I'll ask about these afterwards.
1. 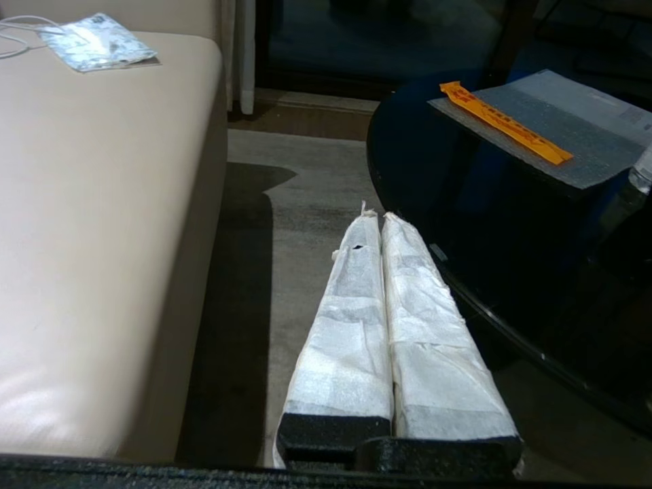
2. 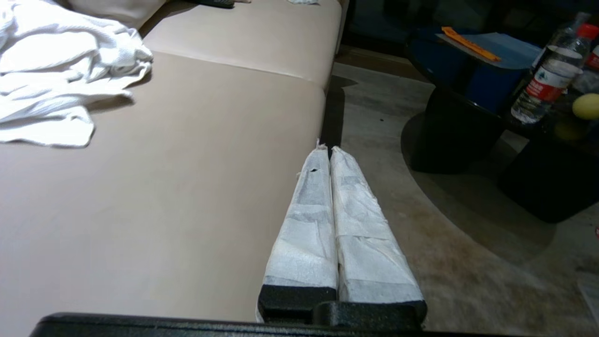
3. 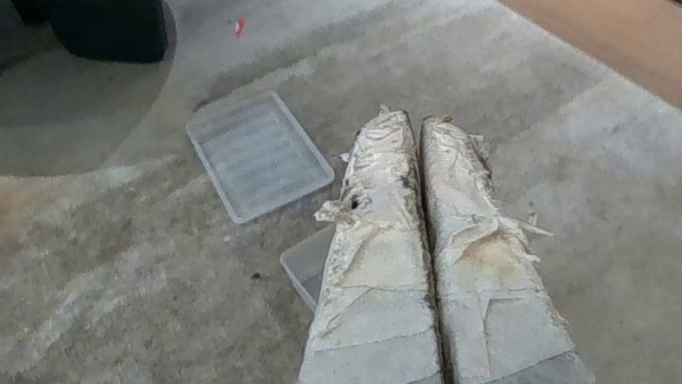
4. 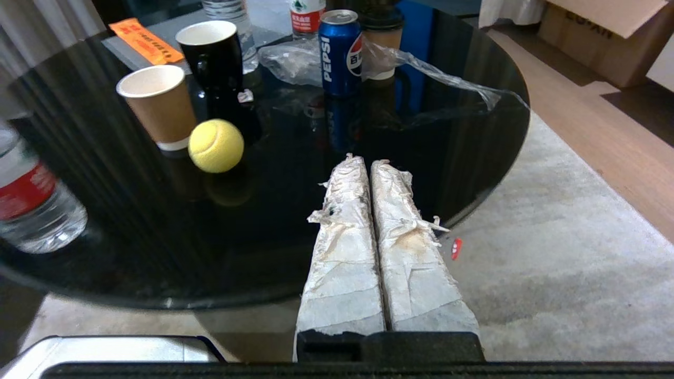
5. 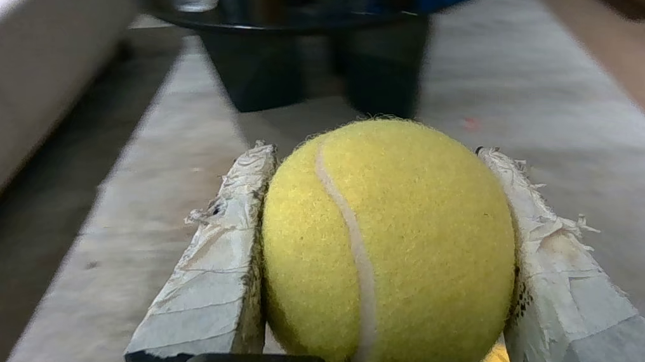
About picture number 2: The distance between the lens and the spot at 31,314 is 27.4 cm.
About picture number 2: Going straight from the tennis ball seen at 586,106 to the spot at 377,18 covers 152.3 cm.
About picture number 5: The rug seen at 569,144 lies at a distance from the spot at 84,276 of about 124.4 cm.
